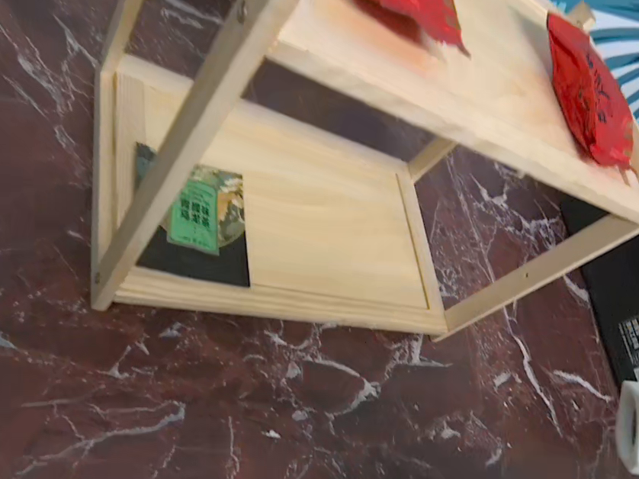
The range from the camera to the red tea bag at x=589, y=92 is 30.9 cm.
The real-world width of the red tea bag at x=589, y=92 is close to 3.6 cm.
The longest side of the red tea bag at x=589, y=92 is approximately 10.1 cm.
